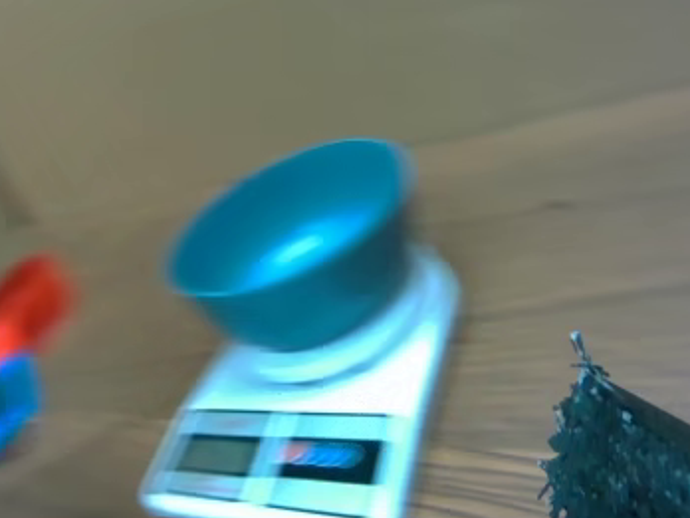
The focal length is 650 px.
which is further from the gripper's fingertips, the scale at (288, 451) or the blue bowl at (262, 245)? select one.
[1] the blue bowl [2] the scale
[1]
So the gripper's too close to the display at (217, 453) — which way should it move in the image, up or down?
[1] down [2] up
[2]
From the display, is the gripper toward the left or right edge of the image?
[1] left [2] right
[2]
